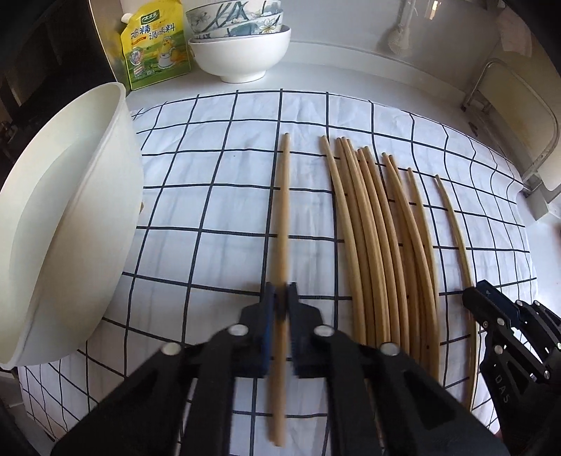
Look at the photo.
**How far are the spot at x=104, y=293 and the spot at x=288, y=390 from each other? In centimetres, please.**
13.1 cm

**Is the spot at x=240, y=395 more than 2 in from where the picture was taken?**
yep

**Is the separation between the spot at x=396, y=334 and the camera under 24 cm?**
yep

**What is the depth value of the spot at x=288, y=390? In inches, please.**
4.1 in

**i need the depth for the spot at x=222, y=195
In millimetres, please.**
156 mm

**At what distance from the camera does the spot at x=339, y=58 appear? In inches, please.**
10.2 in

